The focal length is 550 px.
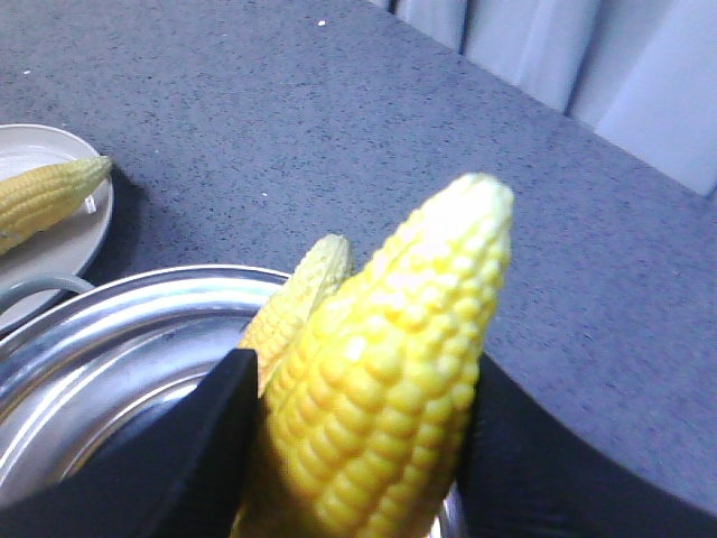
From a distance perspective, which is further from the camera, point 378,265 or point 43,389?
point 43,389

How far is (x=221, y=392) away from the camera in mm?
95

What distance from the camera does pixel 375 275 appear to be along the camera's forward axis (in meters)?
0.106

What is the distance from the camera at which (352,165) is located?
47.8 cm

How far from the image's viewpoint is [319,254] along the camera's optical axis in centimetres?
23.5

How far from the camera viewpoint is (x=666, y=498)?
6.9 centimetres

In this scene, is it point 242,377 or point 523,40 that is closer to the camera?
point 242,377

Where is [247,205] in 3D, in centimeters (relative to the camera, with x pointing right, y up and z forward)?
(-9.2, 3.8, 45.7)

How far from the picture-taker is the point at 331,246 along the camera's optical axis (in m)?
0.238

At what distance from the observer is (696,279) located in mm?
417

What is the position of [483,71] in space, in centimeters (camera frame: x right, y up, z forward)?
(11.9, 17.4, 53.7)

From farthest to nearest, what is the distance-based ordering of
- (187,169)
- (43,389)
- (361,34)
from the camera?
(361,34), (187,169), (43,389)

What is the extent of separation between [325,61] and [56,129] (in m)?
0.248

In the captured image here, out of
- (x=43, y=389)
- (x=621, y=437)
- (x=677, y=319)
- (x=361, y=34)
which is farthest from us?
(x=361, y=34)

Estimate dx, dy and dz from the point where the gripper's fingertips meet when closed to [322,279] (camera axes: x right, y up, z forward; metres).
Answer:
(-0.016, 0.019, 0.111)

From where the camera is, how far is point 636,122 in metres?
0.453

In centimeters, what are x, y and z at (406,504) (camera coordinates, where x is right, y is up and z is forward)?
(0.8, -4.4, 9.8)

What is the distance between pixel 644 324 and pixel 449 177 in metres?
0.184

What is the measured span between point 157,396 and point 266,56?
37.4 centimetres

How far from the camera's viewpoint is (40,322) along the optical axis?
10.09 inches

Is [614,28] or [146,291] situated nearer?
[146,291]

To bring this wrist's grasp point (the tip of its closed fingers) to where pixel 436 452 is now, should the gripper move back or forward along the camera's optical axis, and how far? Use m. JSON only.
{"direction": "back", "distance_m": 0.023}

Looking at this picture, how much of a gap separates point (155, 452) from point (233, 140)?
0.444 meters

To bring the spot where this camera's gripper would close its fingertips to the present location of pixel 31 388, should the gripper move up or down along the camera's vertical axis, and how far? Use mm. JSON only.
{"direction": "down", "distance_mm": 31}

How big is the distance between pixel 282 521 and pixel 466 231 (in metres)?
0.062

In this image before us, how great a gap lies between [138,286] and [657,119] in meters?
0.395

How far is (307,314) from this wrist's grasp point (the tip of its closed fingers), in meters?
0.108
